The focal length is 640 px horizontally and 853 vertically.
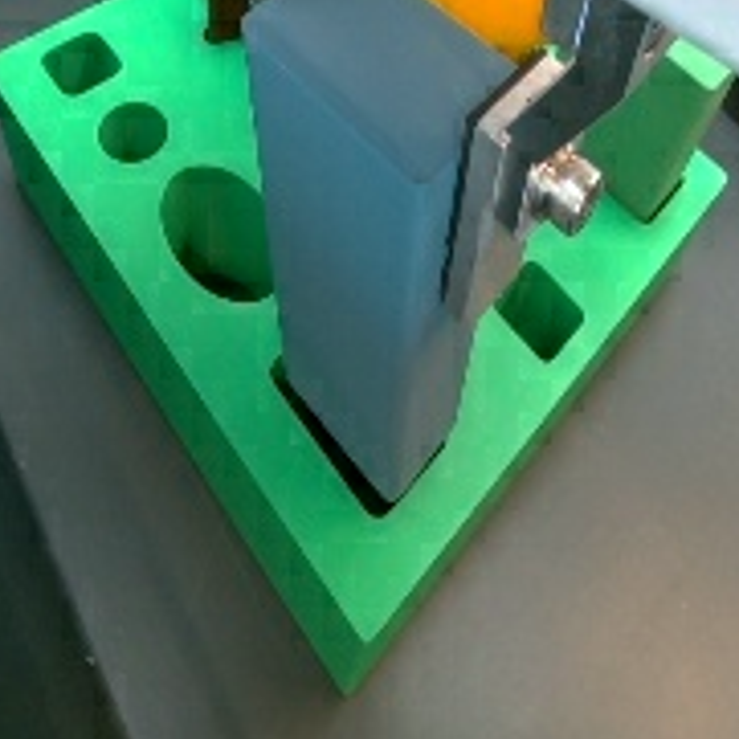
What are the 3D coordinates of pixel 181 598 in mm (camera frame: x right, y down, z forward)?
(-65, 59, 222)

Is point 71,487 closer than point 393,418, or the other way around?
point 393,418

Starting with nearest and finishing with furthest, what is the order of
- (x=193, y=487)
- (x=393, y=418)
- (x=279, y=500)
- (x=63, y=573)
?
(x=393, y=418), (x=279, y=500), (x=63, y=573), (x=193, y=487)

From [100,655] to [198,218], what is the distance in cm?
12.7

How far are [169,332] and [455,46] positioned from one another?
12.3 cm

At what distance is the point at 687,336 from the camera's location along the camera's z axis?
30.9 cm

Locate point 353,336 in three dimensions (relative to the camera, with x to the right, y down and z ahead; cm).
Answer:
(-0.4, -0.6, 16.0)

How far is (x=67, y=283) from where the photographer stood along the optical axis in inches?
10.56

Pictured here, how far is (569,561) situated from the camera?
0.251 m

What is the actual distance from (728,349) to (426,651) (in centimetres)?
19.0

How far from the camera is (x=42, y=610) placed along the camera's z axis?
200mm

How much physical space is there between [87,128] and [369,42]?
15.9 cm

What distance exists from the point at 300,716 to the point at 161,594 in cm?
5.7

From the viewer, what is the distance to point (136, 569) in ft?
0.733

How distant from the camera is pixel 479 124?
0.361 feet

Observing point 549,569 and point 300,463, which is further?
point 549,569

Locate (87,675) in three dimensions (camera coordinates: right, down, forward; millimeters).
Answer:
(-90, 73, 203)

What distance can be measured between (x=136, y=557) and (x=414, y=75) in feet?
0.542

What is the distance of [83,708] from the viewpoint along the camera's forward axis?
194 mm

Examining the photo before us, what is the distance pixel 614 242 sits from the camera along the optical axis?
0.257 m

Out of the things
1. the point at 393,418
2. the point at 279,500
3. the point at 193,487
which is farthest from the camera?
the point at 193,487

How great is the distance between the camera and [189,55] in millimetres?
267

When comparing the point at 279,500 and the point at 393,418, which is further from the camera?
the point at 279,500
